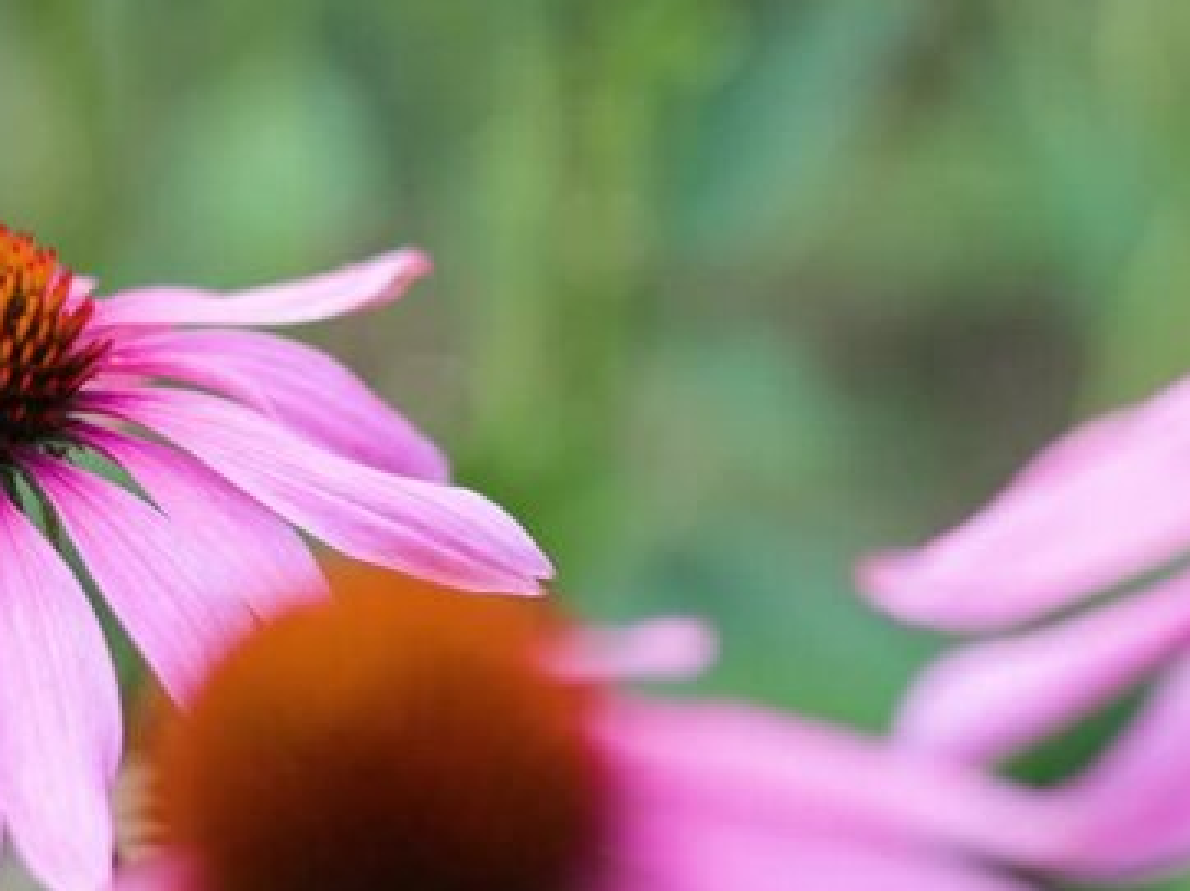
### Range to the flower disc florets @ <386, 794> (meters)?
I'd say 0.301 m.

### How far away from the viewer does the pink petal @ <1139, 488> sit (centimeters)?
About 32.2 cm from the camera.

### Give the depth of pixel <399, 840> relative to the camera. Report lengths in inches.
Pixel <399, 840> sits about 11.9 in away.

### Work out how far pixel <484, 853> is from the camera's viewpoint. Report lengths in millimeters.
Maybe 300 mm.

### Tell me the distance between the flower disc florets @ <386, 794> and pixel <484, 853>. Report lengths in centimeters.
It comes to 0.8 cm.

